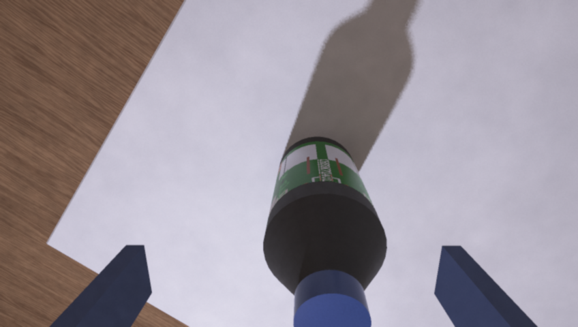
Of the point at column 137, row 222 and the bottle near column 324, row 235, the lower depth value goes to the bottle near column 324, row 235.
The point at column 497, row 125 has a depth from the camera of 244 mm.
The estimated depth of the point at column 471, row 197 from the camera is 266 mm.
